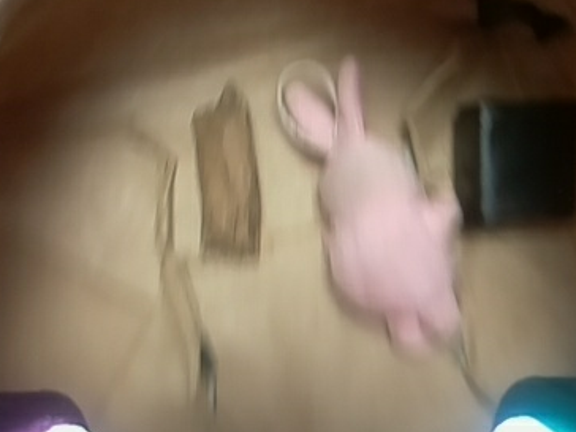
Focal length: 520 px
Operator: I'd like to know the distance between the pink plush @ (388, 228) and the spot at pixel (22, 56). Answer in metres.
Robot: about 0.14 m
Operator: What's the depth of the spot at pixel (114, 75) in this frame, in metres?
Robot: about 0.20 m
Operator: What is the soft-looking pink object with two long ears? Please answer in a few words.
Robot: A plush rabbit toy
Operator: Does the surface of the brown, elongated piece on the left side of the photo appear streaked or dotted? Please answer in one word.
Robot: Streaked
Operator: what depth is the pink plush @ (388, 228) at
Answer in metres.
Robot: about 0.17 m
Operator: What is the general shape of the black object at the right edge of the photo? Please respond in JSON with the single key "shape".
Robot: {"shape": "rectangular"}
Operator: In this picture, how far from the camera is the spot at pixel (298, 374), in metres?
Robot: about 0.19 m
